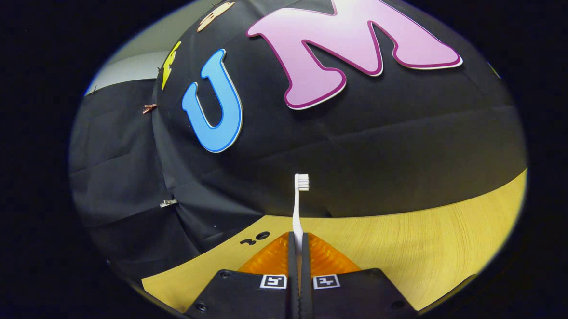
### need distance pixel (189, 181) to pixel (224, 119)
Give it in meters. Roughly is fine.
0.52 m.

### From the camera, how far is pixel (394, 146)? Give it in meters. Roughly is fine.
0.22 m.

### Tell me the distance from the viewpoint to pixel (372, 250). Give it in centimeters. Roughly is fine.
21 cm.

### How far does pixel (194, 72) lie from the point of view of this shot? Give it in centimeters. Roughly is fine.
39 cm.

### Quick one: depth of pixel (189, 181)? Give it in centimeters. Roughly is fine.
70 cm.

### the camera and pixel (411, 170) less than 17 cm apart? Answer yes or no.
No.

